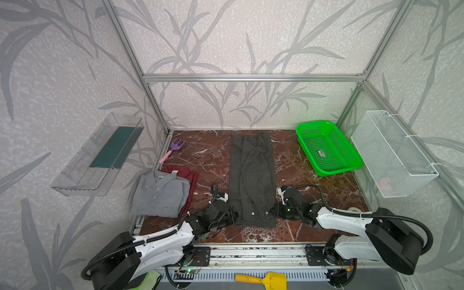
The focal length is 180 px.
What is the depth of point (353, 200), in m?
0.924
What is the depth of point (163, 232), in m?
0.524
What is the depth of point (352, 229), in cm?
52.1
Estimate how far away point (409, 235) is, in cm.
45.0
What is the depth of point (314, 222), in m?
0.641
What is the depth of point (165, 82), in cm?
101.4
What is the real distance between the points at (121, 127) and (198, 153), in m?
0.435
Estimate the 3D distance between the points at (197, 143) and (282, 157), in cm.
56.0
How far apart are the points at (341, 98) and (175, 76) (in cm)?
99.5
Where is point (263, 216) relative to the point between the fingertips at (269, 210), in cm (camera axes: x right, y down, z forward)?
-3.1, 2.4, -0.6
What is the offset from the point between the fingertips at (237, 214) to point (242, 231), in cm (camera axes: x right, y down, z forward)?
2.3, 7.2, -1.9
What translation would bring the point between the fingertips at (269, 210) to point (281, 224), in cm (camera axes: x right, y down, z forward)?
5.5, 5.6, -2.3
